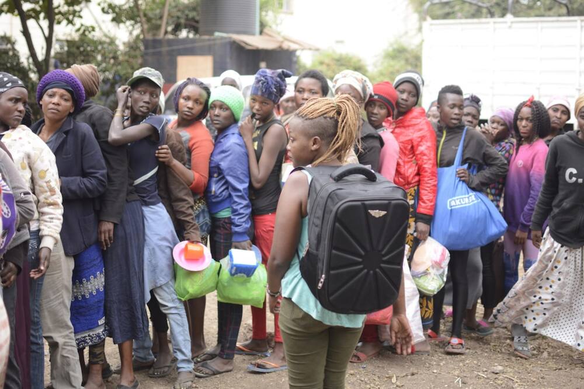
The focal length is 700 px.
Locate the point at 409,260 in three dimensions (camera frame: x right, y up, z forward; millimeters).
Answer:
(902, -513, 5375)

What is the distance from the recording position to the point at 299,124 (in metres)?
3.15

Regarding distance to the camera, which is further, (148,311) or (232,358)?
(148,311)

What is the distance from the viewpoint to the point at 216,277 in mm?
4637

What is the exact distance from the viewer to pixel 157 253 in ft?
14.6

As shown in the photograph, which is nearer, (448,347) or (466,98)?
(448,347)

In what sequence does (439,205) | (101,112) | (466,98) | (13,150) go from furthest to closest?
1. (466,98)
2. (439,205)
3. (101,112)
4. (13,150)

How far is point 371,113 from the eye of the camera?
5.29 meters

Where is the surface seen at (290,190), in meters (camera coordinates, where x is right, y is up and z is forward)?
(-0.01, 0.02, 3.03)

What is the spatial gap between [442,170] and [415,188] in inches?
11.4

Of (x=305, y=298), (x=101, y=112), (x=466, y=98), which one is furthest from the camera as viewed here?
(x=466, y=98)

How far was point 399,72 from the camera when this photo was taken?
2358 centimetres

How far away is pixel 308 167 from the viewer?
3074mm

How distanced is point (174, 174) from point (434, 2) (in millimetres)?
10850

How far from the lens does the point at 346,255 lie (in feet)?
8.93

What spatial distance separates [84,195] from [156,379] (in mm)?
1427

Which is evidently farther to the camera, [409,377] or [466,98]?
[466,98]

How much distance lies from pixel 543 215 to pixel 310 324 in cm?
286

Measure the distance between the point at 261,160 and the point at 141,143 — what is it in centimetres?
86

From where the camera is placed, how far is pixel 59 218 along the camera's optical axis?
3.76 metres

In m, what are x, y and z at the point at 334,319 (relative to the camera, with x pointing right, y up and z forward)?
(0.19, -0.54, 3.02)

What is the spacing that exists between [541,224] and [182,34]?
1641cm

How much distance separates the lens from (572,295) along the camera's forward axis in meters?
5.15
